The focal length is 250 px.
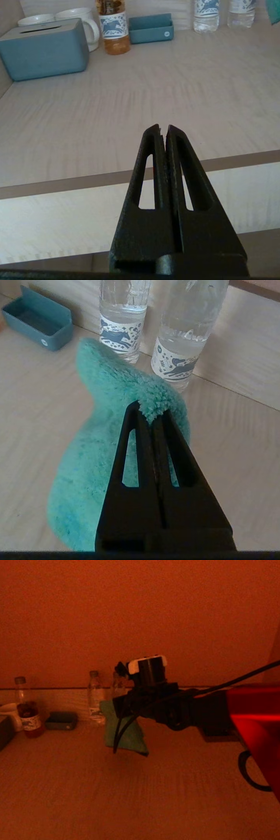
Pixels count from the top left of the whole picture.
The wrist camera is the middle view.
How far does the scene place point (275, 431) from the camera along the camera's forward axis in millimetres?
387

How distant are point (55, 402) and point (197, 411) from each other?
0.717 feet

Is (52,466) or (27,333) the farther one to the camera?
(27,333)

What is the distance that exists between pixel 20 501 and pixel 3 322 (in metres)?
0.331

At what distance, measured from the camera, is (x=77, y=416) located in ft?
1.194

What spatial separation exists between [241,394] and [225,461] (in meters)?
0.122

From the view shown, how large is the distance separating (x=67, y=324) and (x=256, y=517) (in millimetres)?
402

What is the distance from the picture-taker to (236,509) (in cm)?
32.0

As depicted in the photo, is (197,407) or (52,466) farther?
(197,407)

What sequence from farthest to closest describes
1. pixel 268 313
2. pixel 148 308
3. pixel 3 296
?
pixel 3 296 > pixel 148 308 > pixel 268 313

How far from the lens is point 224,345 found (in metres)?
0.363

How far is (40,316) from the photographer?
0.455m

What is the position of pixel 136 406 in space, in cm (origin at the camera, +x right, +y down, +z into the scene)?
(-0.2, -0.7, 11.8)

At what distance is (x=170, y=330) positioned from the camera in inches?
12.70

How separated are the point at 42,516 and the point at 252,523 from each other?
256mm

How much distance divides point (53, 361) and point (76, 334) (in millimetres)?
80

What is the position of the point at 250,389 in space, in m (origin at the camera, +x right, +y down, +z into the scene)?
(0.171, -0.048, 0.396)

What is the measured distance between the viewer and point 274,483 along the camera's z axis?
34.3cm

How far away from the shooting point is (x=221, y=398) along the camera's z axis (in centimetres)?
41.0

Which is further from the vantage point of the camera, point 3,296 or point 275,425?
point 3,296

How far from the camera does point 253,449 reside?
36.8 cm

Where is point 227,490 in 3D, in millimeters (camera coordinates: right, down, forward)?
(114, 92, 332)

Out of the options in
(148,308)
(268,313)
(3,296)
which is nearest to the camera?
(268,313)
